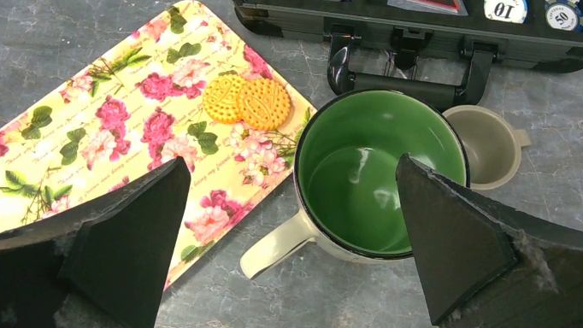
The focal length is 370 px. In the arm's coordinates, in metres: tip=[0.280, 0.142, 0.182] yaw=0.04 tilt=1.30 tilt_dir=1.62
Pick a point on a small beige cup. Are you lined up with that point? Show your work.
Small beige cup: pixel (492, 140)
Spot straight below the gripper: (296, 199)
Offset right in the picture ≈ 0.154 m
Offset up in the picture ≈ 0.060 m
Picture right, in the arm's axes = (cos(yaw), sin(yaw)) = (cos(0.04), sin(0.04)) = (0.999, 0.040)
Picture up, in the arm's axes = (-sin(yaw), cos(yaw)) = (-0.040, 0.999)
Move = offset right × picture right + offset up × picture up = 0.154 × (0.999, 0.040) + 0.060 × (-0.040, 0.999) = (0.151, 0.066) m
Target = tip + move = (0.280, 0.142) + (0.151, 0.066) = (0.431, 0.208) m
Distance to move = √(0.151² + 0.066²) = 0.165 m
Lined up (within 0.02 m)? 0.165 ≥ 0.02, so no
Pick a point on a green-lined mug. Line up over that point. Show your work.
Green-lined mug: pixel (373, 125)
Spot straight below the gripper: (296, 199)
Offset right in the picture ≈ 0.057 m
Offset up in the picture ≈ 0.065 m
Picture right, in the arm's axes = (cos(yaw), sin(yaw)) = (cos(0.04), sin(0.04)) = (0.999, 0.040)
Picture up, in the arm's axes = (-sin(yaw), cos(yaw)) = (-0.040, 0.999)
Move = offset right × picture right + offset up × picture up = 0.057 × (0.999, 0.040) + 0.065 × (-0.040, 0.999) = (0.054, 0.067) m
Target = tip + move = (0.280, 0.142) + (0.054, 0.067) = (0.334, 0.209) m
Distance to move = √(0.054² + 0.067²) = 0.086 m
Lined up to begin with (within 0.02 m)? 0.086 ≥ 0.02, so no
